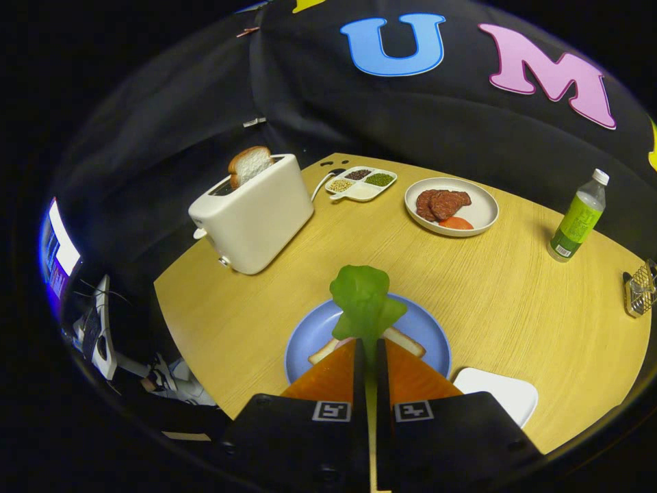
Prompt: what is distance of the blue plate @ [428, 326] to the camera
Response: It's roughly 24.3 centimetres from the lens.

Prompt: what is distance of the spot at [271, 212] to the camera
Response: It's roughly 38.5 centimetres from the lens.

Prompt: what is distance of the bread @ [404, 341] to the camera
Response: It's roughly 22.9 centimetres from the lens.

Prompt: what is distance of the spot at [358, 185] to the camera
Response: It's roughly 53.4 centimetres from the lens.

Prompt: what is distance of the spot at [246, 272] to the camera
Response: It's roughly 39.5 centimetres from the lens.

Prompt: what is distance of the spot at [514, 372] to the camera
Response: It's roughly 16.7 centimetres from the lens.

